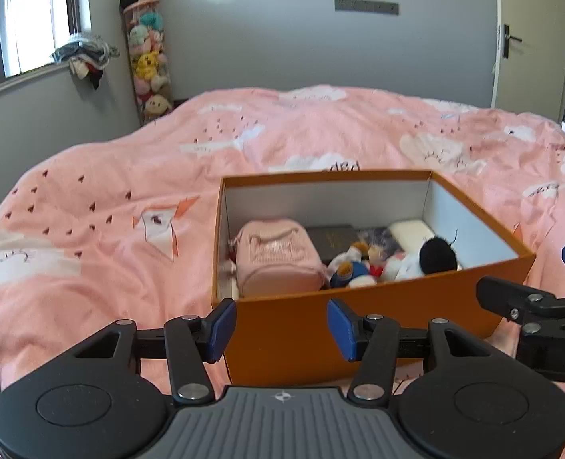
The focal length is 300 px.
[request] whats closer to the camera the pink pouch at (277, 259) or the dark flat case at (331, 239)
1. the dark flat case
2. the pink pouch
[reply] 2
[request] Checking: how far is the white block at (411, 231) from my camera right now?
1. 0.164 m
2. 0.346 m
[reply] 2
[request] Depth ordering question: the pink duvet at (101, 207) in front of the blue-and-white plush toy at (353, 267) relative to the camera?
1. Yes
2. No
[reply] 2
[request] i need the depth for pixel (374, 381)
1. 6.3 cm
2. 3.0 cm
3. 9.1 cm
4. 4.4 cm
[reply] 1
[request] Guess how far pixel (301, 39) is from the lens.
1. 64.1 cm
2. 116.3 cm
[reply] 2
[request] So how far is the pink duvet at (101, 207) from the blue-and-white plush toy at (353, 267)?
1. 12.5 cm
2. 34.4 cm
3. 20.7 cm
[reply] 2
